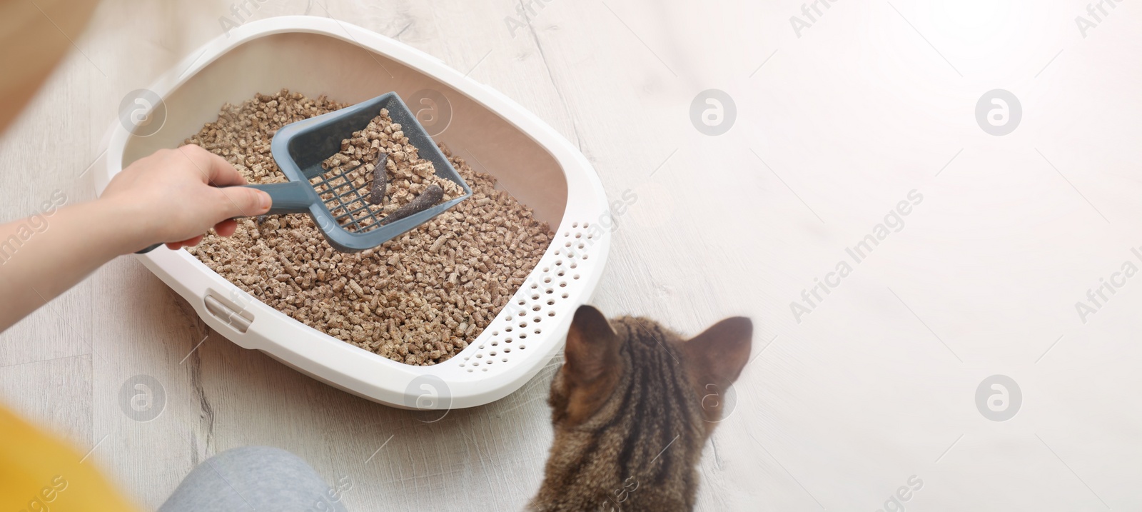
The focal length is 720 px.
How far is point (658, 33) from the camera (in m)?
0.811
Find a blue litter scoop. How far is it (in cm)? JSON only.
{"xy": [336, 182], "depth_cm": 64.3}
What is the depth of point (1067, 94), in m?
0.777
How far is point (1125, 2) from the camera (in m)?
0.831
